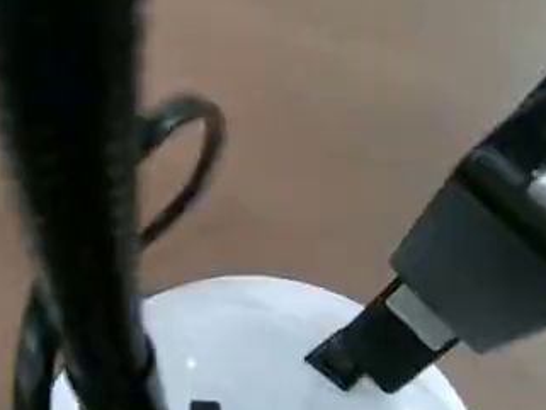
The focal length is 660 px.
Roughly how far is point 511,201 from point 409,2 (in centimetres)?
28.7

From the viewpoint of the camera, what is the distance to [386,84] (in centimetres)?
33.1

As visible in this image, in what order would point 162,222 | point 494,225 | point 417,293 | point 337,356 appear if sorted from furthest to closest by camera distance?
point 162,222 > point 337,356 > point 417,293 > point 494,225

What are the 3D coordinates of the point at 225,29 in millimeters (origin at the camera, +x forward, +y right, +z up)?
(353, -26, 93)

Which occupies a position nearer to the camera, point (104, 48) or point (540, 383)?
point (104, 48)

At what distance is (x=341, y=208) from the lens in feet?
0.913

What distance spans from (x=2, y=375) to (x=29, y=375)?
15.8 centimetres

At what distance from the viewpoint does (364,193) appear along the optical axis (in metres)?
0.284

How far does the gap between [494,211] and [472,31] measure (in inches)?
10.64

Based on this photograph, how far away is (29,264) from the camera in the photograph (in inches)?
9.84

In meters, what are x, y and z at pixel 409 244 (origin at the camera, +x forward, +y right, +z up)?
(0.141, 0.028, -0.008)

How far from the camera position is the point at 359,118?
1.030ft

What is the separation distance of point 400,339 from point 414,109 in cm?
17.4

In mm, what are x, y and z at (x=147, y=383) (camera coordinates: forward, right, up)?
(79, -15, -22)

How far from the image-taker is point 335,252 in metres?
0.264

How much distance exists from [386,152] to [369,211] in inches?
1.42

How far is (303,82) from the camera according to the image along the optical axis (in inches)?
12.93

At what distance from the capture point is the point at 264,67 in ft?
1.098

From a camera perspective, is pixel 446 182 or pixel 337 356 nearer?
pixel 446 182

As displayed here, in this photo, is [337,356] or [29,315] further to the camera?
[337,356]

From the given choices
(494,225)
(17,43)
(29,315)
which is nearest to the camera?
(17,43)

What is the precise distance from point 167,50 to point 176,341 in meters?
0.176

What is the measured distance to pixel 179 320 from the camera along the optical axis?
225mm
